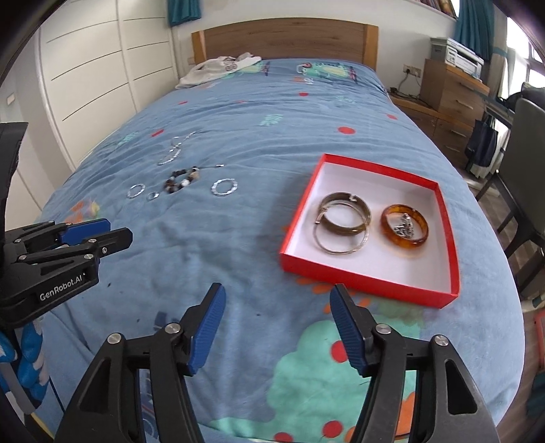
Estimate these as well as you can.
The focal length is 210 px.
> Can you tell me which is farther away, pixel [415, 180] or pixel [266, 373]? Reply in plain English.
Farther: pixel [415, 180]
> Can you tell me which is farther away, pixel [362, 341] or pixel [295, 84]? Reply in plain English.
Farther: pixel [295, 84]
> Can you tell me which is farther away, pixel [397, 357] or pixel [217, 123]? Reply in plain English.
Farther: pixel [217, 123]
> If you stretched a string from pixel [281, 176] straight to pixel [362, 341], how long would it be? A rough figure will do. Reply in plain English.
It's about 30 cm.
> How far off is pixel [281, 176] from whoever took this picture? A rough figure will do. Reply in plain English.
34 cm, roughly.
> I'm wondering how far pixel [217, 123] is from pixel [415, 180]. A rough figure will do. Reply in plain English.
Looks like 50 cm.
